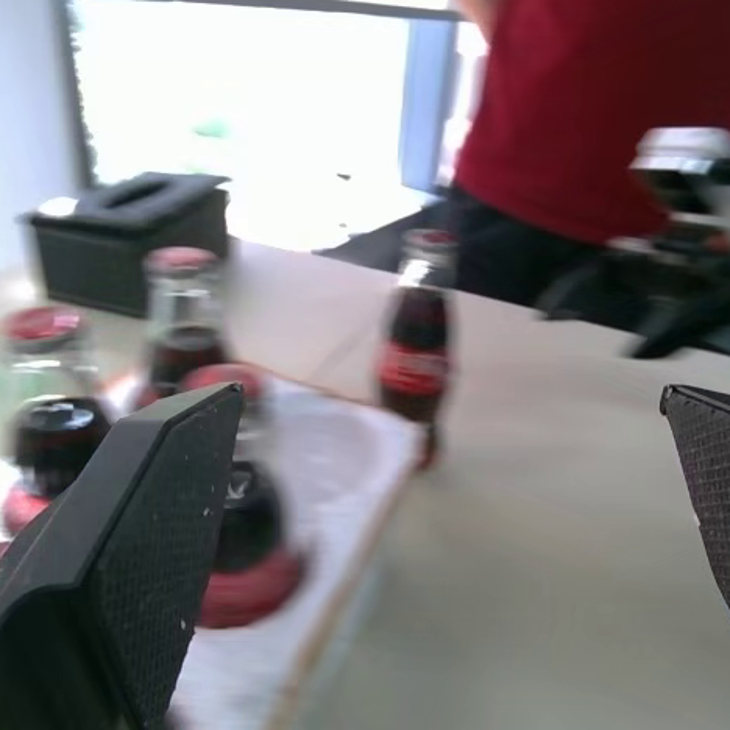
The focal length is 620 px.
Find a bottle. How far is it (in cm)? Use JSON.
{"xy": [414, 372], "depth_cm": 41.0}
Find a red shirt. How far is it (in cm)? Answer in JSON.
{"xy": [559, 102], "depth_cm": 82.4}
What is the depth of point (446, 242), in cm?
38.4
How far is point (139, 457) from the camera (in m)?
0.069
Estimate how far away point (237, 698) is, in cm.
20.9
